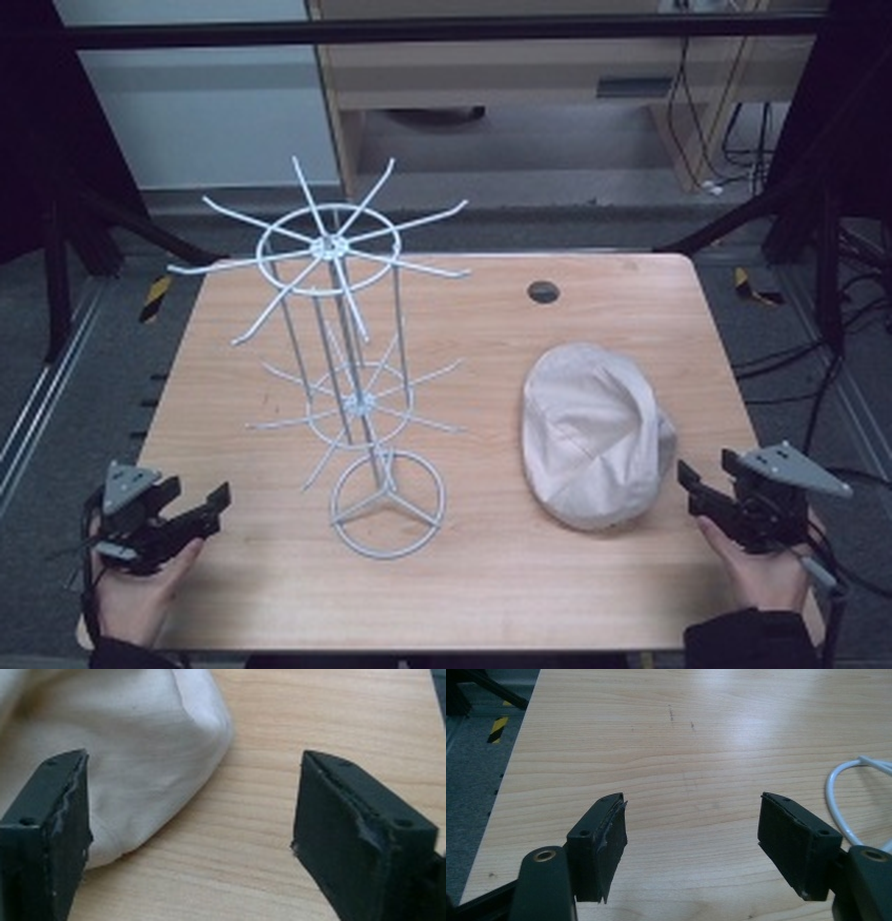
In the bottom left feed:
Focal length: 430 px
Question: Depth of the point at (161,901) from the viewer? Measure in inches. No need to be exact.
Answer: 7 in.

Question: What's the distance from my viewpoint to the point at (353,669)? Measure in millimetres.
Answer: 263 mm.

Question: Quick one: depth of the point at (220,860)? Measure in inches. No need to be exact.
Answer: 7 in.

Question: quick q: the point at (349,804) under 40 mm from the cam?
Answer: Nope.

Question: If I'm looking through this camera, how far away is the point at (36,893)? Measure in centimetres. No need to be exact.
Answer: 7 cm.

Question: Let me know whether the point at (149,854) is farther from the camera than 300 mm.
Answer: Nope.

